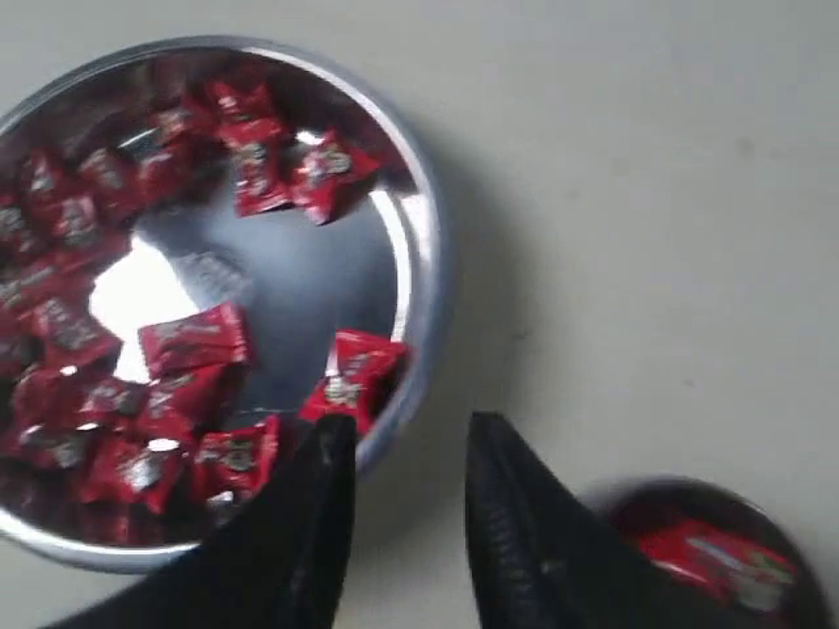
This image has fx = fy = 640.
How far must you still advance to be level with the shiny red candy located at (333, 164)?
Approx. 19.7 cm.
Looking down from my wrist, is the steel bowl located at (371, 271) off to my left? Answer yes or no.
yes
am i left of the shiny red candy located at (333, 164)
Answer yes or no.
no
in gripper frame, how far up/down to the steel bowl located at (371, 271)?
The up/down move of the end effector in its own frame that lines it up with the steel bowl located at (371, 271) is 2.3 cm down.
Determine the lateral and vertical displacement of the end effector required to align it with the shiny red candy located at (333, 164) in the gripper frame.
Move the gripper 3.6 cm to the left and 2.1 cm up.
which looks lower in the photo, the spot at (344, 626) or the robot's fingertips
In the photo, the spot at (344, 626) appears lower than the robot's fingertips.
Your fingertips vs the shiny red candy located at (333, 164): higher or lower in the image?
The fingertips are lower in the image.
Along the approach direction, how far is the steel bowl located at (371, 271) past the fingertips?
About 17.5 cm along the axis.
